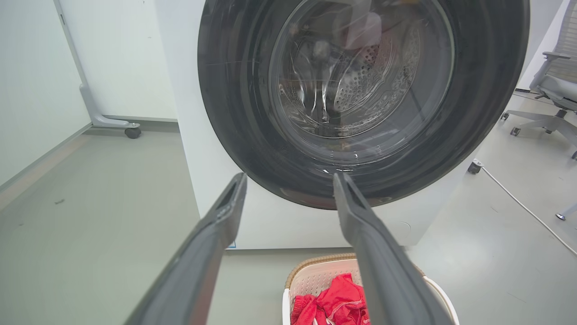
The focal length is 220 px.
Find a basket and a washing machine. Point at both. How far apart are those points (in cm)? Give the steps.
Basket: at (311, 276), depth ≈ 49.1 cm
Washing machine: at (295, 104), depth ≈ 39.9 cm
Offset across the image ≈ 35.8 cm
Depth offset = 49.1 - 39.9 = 9.2 cm
Distance = sqrt(offset across the image^2 + depth offset^2) = sqrt(35.8^2 + 9.2^2) = 37.0 cm
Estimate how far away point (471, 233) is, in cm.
83.0
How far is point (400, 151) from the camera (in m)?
0.44
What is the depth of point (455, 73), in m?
0.36
